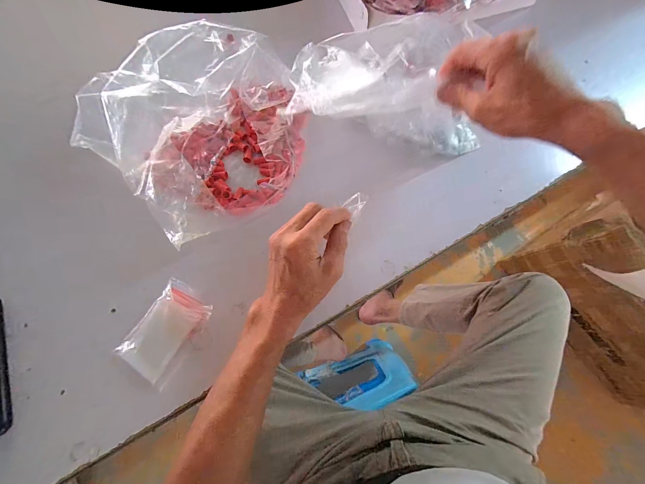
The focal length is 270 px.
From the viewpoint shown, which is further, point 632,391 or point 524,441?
point 632,391

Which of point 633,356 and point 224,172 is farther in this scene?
point 633,356

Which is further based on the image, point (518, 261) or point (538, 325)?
point (518, 261)

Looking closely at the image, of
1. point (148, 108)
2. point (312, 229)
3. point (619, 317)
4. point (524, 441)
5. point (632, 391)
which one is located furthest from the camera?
point (632, 391)

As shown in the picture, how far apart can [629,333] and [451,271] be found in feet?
1.698

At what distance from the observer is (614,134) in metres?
0.209

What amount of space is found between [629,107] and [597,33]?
0.323 metres

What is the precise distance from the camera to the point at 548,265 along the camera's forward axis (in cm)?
92.2

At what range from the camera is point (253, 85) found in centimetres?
37.3

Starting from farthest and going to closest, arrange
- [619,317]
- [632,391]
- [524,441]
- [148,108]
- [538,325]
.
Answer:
[632,391] → [619,317] → [538,325] → [524,441] → [148,108]

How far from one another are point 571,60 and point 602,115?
1.434 m

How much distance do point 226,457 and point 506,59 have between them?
1.415 feet

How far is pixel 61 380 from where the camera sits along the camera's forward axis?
0.384 metres

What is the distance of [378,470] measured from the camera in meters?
0.336

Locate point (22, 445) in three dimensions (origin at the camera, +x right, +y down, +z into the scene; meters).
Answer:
(-0.377, 0.256, 0.343)

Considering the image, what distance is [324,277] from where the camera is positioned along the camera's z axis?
0.922 feet

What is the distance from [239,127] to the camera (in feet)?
1.374

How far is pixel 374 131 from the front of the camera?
42.4 centimetres

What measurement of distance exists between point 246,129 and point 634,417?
5.016ft

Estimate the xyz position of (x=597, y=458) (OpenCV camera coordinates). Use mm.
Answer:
(1021, 802, 1012)

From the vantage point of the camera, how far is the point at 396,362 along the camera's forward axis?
2.243 ft

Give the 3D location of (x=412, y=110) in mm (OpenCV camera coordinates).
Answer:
(130, -189, 393)

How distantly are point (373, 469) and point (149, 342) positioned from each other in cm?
31.3
